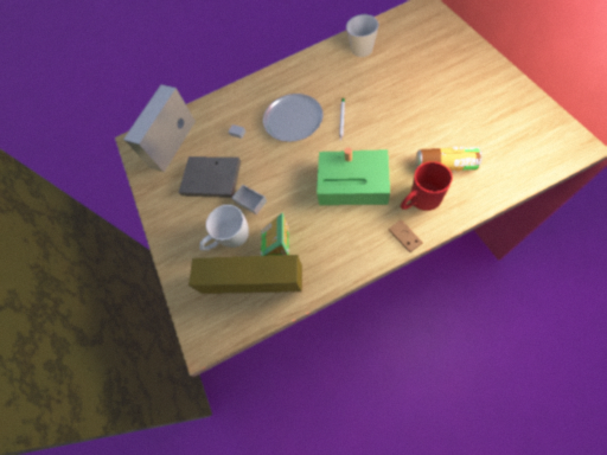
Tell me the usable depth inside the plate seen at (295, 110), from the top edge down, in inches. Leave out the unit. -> 0.4
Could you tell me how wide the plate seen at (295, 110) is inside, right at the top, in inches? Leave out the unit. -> 6.2
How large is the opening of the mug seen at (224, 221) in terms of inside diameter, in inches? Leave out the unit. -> 3.2
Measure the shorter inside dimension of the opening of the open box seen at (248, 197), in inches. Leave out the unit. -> 1.6
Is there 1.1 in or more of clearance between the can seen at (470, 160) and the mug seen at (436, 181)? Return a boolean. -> false
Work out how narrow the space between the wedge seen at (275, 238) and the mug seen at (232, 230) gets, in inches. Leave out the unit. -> 1.2
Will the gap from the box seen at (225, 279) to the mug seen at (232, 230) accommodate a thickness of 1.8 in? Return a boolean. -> false
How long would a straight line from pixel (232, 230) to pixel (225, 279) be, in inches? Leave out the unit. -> 6.0
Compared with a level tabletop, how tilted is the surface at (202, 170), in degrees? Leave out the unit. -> 0
